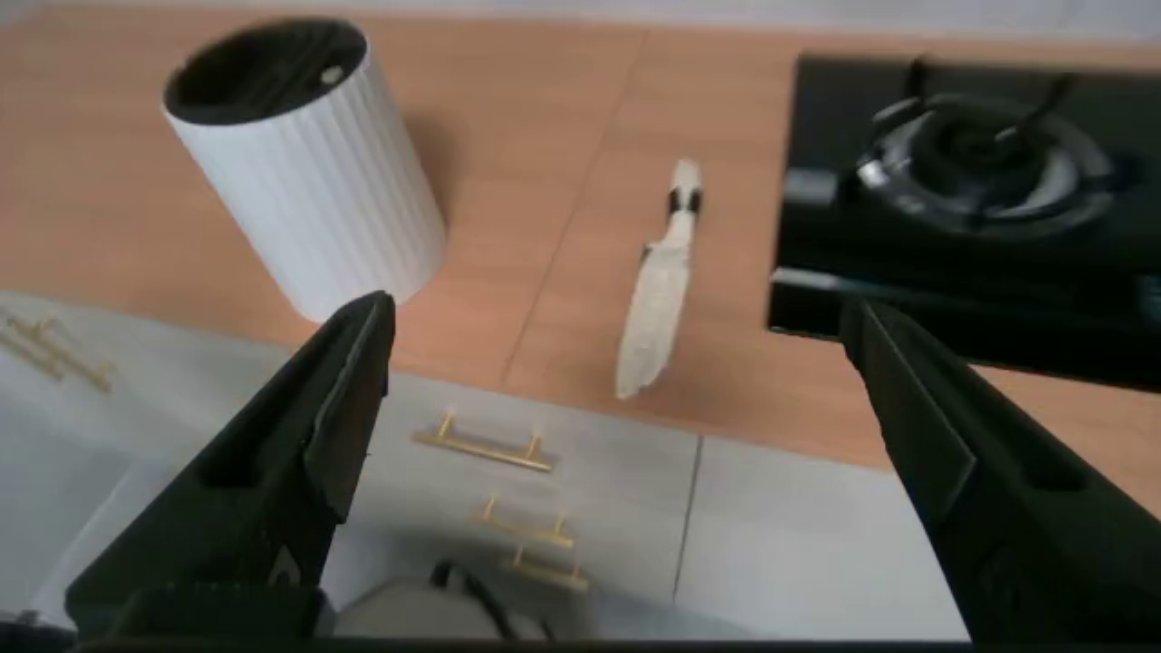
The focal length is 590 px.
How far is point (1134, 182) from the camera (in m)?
0.519
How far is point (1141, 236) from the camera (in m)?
0.485
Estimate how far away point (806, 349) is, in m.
0.455
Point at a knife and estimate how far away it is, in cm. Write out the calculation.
Location: (663, 278)
Opposite edges: (639, 275), (687, 287)
Apparent span = √((687 − 639)² + (287 − 275)²) = 49 px
Physical span ≈ 4.1 cm
Depth = focal length × physical span ÷ apparent span = 590 × 4.1 ÷ 49 = 49.4 cm
